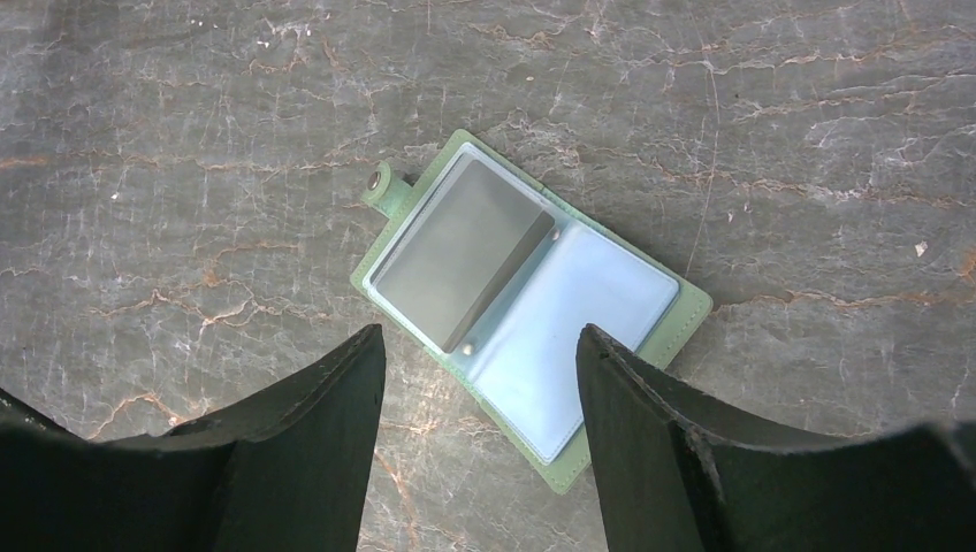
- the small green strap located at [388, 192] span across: 2 centimetres
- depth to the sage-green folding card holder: 24 centimetres
